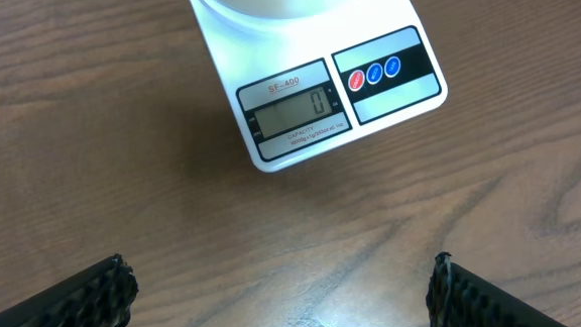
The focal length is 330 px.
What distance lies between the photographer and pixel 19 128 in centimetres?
23.7

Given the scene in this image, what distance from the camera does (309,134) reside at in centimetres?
22.9

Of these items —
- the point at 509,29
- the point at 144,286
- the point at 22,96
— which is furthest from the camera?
the point at 509,29

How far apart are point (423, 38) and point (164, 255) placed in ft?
0.794

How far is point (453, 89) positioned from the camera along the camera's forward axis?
0.837 feet

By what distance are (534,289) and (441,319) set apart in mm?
188

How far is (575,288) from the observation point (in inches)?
9.08

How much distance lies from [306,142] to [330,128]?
20mm

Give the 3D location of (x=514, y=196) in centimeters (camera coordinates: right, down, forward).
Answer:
(16.4, 2.4, 24.1)

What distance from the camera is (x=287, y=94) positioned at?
0.229 metres

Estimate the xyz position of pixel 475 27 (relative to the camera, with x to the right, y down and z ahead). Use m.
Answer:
(0.149, -0.110, 0.266)

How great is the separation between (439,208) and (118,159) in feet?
0.772

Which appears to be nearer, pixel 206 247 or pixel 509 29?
pixel 206 247

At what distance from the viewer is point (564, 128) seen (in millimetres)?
252

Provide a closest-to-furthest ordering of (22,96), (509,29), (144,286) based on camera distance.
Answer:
(144,286) → (22,96) → (509,29)

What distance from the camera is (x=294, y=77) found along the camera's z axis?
0.231 m

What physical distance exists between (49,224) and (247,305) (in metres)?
0.150

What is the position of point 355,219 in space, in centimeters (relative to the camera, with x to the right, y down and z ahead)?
(4.6, 4.0, 23.4)

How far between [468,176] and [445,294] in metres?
0.173

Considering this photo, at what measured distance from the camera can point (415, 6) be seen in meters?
0.268

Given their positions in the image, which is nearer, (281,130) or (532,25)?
(281,130)

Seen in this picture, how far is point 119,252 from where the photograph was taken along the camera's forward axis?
0.733 ft
